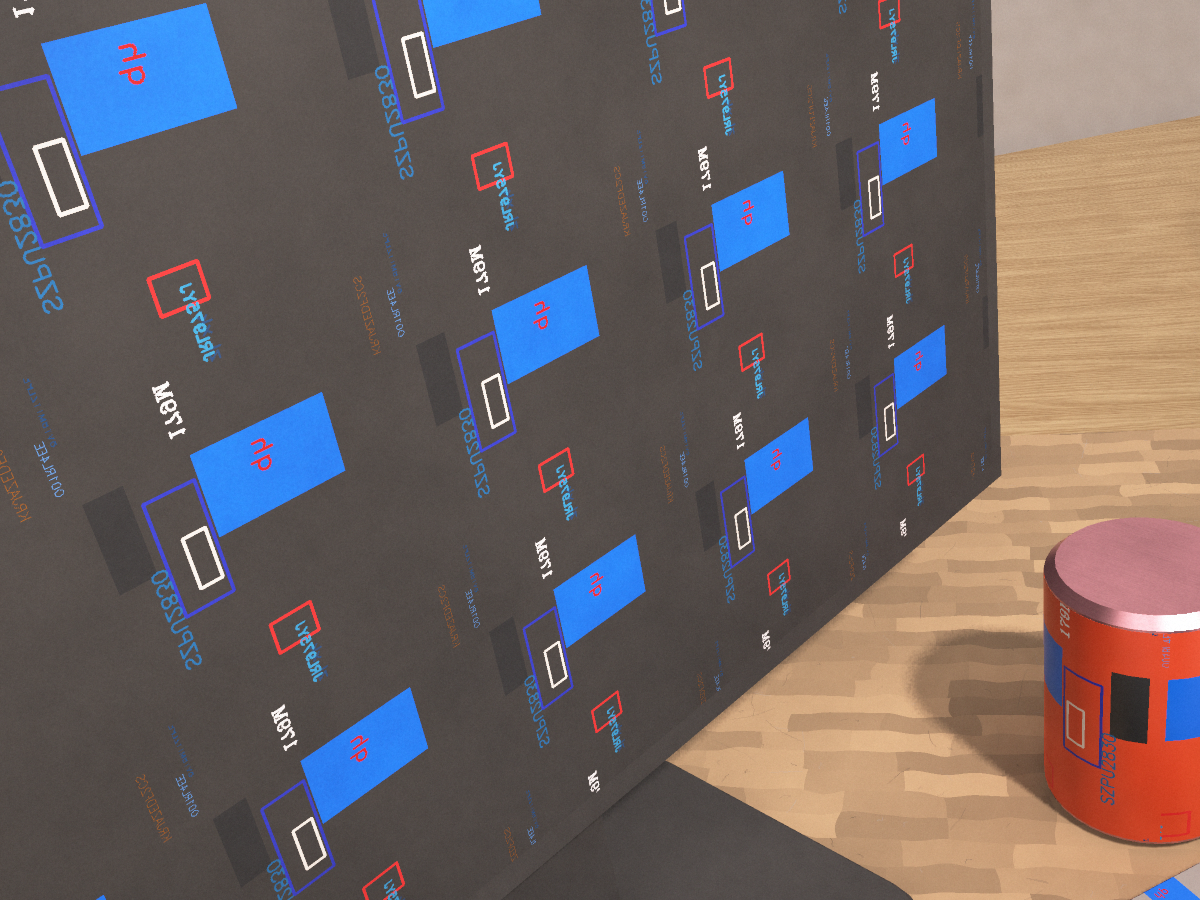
how far away is the spot at x=742, y=512 from the camera in this shot
Measure in inches.
Answer: 17.6 inches
From the camera, how far is the spot at x=867, y=478? Measure in inches.
Answer: 19.7 inches
Camera-to-spot at x=314, y=894 range? Measure in inches.
Answer: 13.6 inches
Find the depth of the spot at x=125, y=720. Measure in inches.
Answer: 11.6 inches
How far back from the lens is the spot at x=1031, y=730? Measure in inches.
Answer: 21.6 inches
what depth is the spot at x=1080, y=741 at
Measure in inches.
Answer: 18.7 inches
How far from the camera would you say the spot at x=862, y=611 is? Measure in inches.
Answer: 25.5 inches
How far is the spot at x=742, y=512 to the spot at x=314, y=894? Measure in inches.
Answer: 7.7 inches
